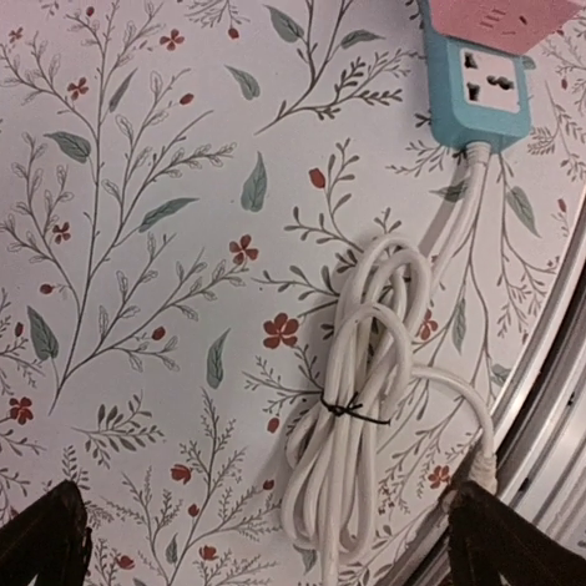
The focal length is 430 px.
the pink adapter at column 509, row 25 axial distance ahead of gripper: 14 cm
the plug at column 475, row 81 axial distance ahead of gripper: 15 cm
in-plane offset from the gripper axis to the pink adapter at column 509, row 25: 12 cm right; 14 cm up
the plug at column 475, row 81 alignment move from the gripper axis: 11 cm right; 11 cm up
